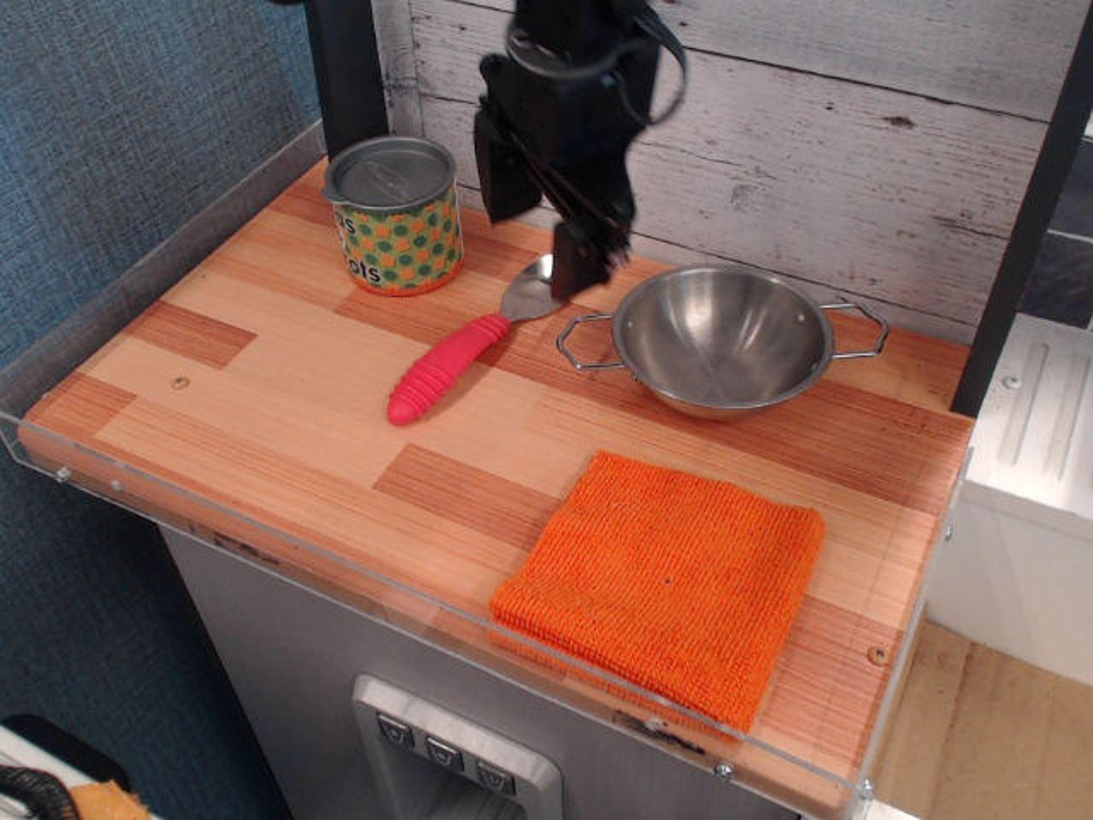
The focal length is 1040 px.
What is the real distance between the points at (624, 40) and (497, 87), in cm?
6.6
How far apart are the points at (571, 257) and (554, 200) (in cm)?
2.9
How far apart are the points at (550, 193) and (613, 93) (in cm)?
5.2
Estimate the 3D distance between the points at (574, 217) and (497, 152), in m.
0.06
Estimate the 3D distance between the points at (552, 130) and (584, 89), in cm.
1.9
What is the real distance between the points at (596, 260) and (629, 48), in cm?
8.1
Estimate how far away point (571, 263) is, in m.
0.40
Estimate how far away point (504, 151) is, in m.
0.43
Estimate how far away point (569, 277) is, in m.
0.41
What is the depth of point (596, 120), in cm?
38.3
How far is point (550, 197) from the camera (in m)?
0.41
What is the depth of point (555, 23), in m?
0.34
